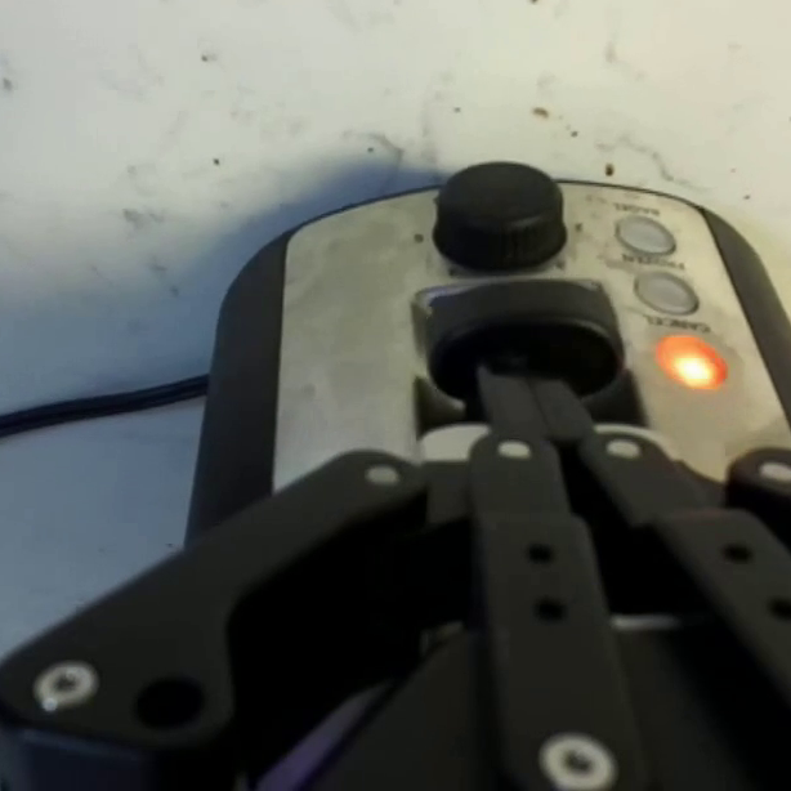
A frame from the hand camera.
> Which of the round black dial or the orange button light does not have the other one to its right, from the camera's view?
The orange button light
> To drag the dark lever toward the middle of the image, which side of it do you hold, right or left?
Left
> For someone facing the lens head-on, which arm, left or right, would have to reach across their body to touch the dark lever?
Right
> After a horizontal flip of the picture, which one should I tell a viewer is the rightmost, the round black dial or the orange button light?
The round black dial
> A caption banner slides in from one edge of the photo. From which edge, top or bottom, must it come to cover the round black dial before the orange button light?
Top
